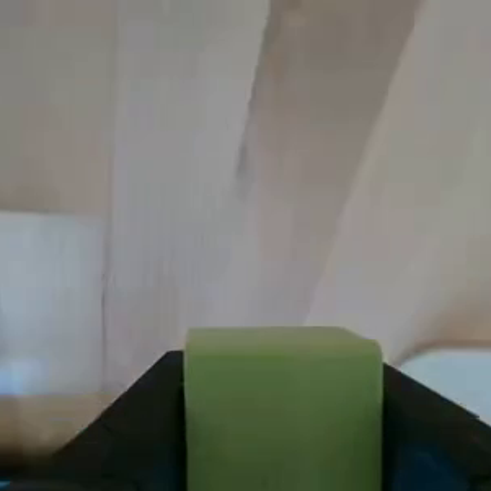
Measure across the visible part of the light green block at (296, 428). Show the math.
True span ≈ 3.0 cm
Edges: (186, 428), (380, 428)
Span in the image = 380 - 186 = 194 px
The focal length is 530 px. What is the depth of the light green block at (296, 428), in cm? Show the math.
Depth = focal length × true span / span in the image = 530 × 3.0 / 194 = 8.2 cm
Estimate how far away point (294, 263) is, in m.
0.23
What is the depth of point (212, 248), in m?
0.22
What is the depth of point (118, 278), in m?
0.23
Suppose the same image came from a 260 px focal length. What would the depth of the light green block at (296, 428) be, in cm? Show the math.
Depth = focal length × true span / span in the image = 260 × 3.0 / 194 = 4.0 cm
